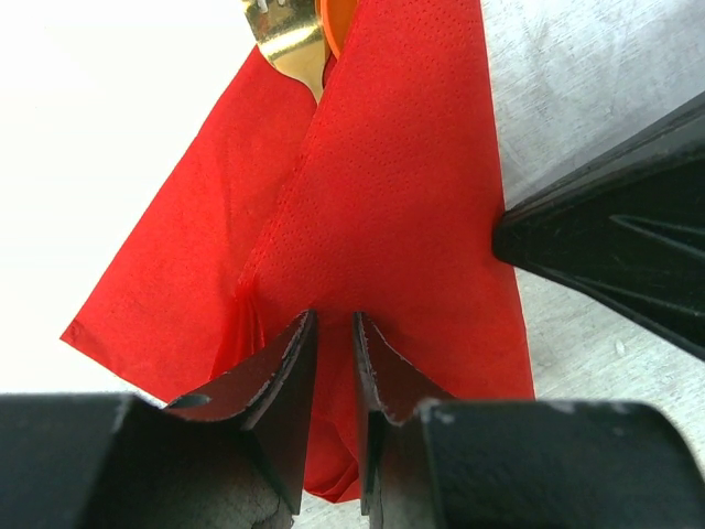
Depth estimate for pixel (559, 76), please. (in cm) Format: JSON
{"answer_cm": 14.0}
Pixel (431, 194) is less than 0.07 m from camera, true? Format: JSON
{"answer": false}
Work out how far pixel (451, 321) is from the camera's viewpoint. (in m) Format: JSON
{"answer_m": 0.150}
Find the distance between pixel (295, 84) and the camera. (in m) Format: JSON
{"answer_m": 0.136}
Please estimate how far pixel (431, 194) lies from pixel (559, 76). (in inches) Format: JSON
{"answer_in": 2.2}
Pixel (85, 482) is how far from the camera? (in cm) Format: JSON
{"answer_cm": 3.0}
